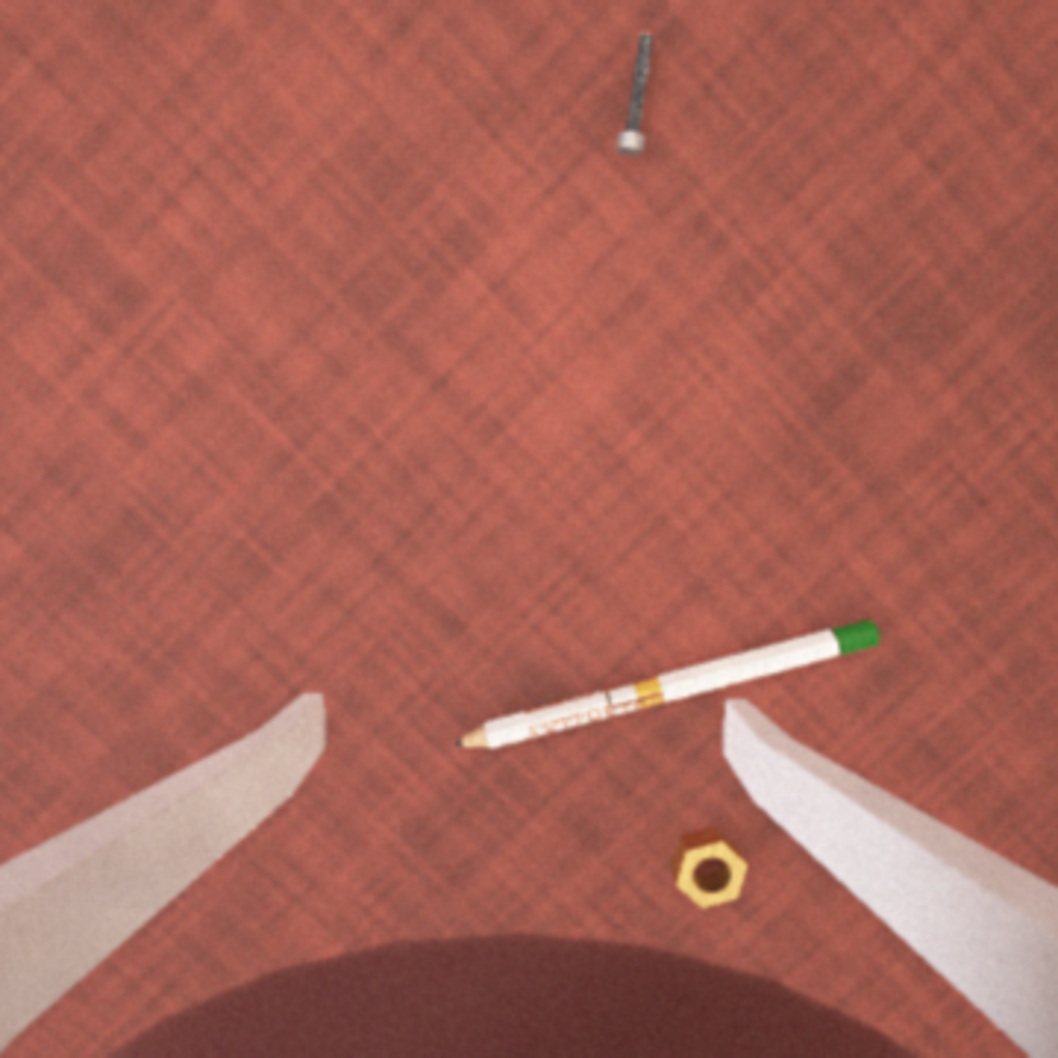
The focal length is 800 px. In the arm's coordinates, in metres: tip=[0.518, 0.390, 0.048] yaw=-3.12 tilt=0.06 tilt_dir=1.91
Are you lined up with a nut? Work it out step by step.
Nut: at (715, 880)
Spot straight below the gripper: (521, 617)
Error right in the picture ≈ 0.062 m
Error up in the picture ≈ -0.083 m
Picture right, in the arm's axes = (cos(yaw), sin(yaw)) = (cos(-3.12), sin(-3.12)) = (-1.000, -0.022)
Picture up, in the arm's axes = (-sin(yaw), cos(yaw)) = (0.022, -1.000)
Move = error right * picture right + error up * picture up = 0.062 * (-1.000, -0.022) + (-0.083) * (0.022, -1.000) = (-0.064, 0.082) m
New position = tip + move = (0.518, 0.390) + (-0.064, 0.082) = (0.454, 0.472) m
Distance to move = sqrt((-0.064)^2 + 0.082^2) = 0.104 m
Lined up (within 0.02 m)? 0.104 >= 0.02, so no
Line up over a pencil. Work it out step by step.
Pencil: at (677, 686)
Spot straight below the gripper: (521, 617)
Error right in the picture ≈ 0.047 m
Error up in the picture ≈ -0.019 m
Picture right, in the arm's axes = (cos(yaw), sin(yaw)) = (cos(-3.12), sin(-3.12)) = (-1.000, -0.022)
Picture up, in the arm's axes = (-sin(yaw), cos(yaw)) = (0.022, -1.000)
Move = error right * picture right + error up * picture up = 0.047 * (-1.000, -0.022) + (-0.019) * (0.022, -1.000) = (-0.047, 0.018) m
New position = tip + move = (0.518, 0.390) + (-0.047, 0.018) = (0.471, 0.408) m
Distance to move = sqrt((-0.047)^2 + 0.018^2) = 0.050 m
Lined up already (within 0.02 m)? 0.050 >= 0.02, so no
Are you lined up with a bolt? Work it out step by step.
Bolt: at (636, 101)
Spot straight below the gripper: (521, 617)
Error right in the picture ≈ 0.028 m
Error up in the picture ≈ 0.144 m
Picture right, in the arm's axes = (cos(yaw), sin(yaw)) = (cos(-3.12), sin(-3.12)) = (-1.000, -0.022)
Picture up, in the arm's axes = (-sin(yaw), cos(yaw)) = (0.022, -1.000)
Move = error right * picture right + error up * picture up = 0.028 * (-1.000, -0.022) + 0.144 * (0.022, -1.000) = (-0.025, -0.145) m
New position = tip + move = (0.518, 0.390) + (-0.025, -0.145) = (0.493, 0.245) m
Distance to move = sqrt((-0.025)^2 + (-0.145)^2) = 0.147 m
Lined up (within 0.02 m)? 0.147 >= 0.02, so no
